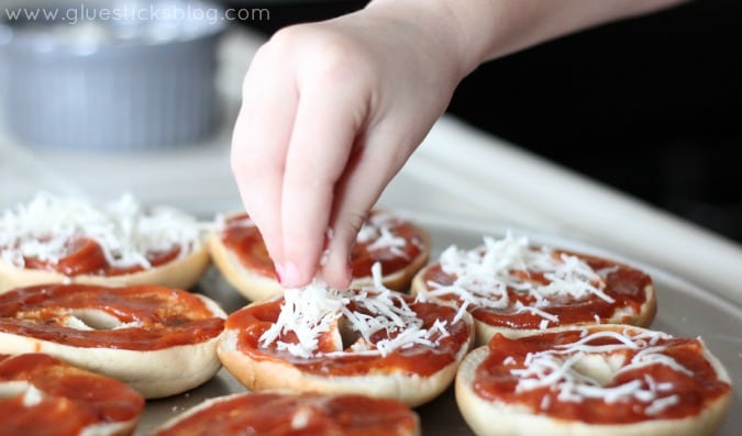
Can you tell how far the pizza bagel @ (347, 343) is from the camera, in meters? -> about 0.630 meters
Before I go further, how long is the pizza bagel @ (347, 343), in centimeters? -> about 9.3 centimeters
